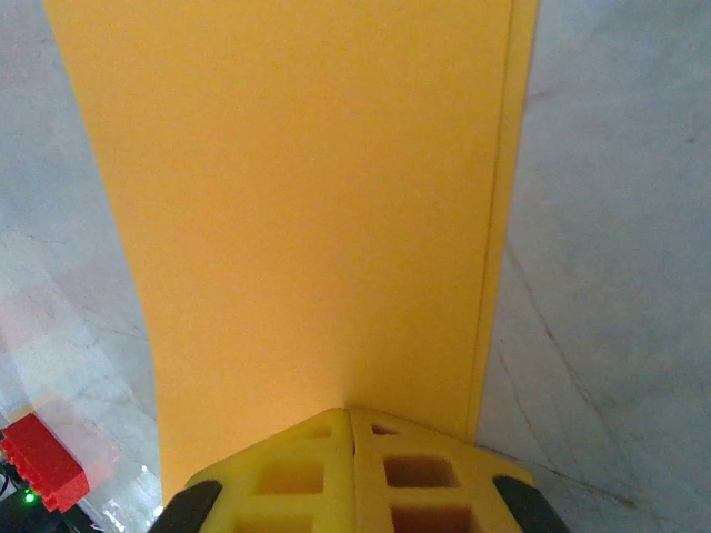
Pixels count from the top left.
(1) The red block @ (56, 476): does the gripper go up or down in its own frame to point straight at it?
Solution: down
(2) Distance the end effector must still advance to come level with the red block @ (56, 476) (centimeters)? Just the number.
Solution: 11.7
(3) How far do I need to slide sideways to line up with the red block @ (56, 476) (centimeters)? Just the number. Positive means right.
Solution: -18.7
